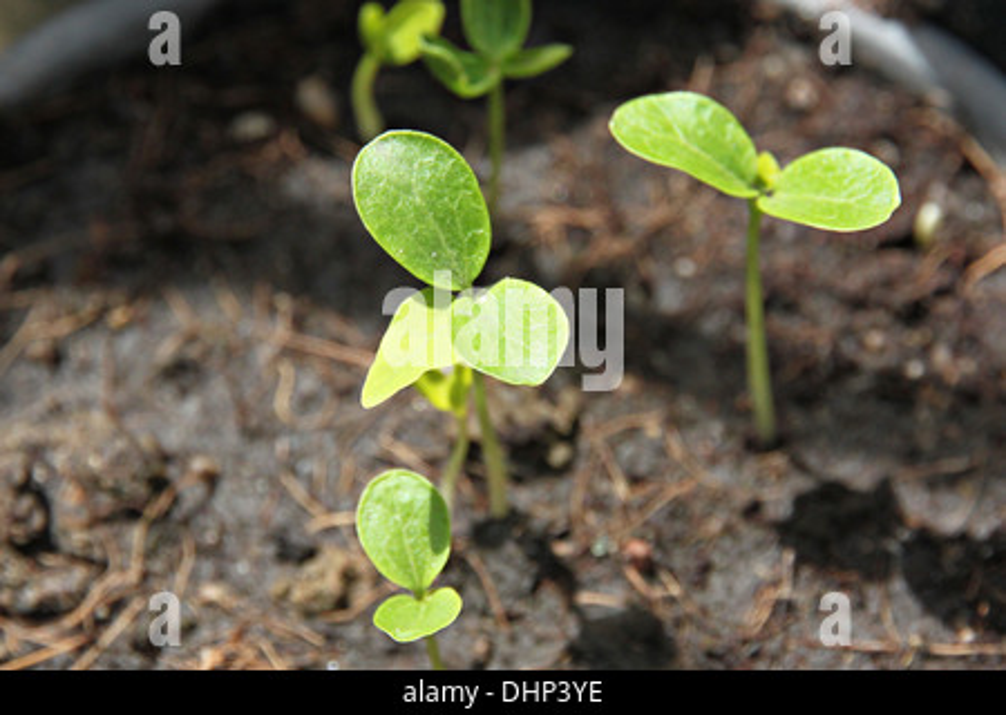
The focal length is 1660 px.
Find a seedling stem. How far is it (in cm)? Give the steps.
Location: (758, 336)
Opposite edges: (752, 199), (765, 445)
Size in the image = sqrt((765 - 752)^2 + (445 - 199)^2) = 246 px
Physical size: about 4.2 cm
Distance from the camera = focal length * physical size / size in the image = 1660 * 4.2 / 246 = 28.3 cm
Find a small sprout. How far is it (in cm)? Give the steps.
Location: (434, 316)
Opposite edges: (399, 132), (506, 508)
Size in the image = sqrt((506 - 399)^2 + (508 - 132)^2) = 391 px
Physical size: about 5.5 cm
Distance from the camera = focal length * physical size / size in the image = 1660 * 5.5 / 391 = 23.4 cm
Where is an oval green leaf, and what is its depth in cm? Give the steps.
Location: (423, 206)
Opposite edges: (376, 139), (472, 280)
Size in the image = sqrt((472 - 376)^2 + (280 - 139)^2) = 171 px
Physical size: about 2.4 cm
Distance from the camera = focal length * physical size / size in the image = 1660 * 2.4 / 171 = 23.3 cm
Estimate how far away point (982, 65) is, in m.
0.328
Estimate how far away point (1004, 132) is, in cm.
32.3
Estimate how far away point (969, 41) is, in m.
0.333
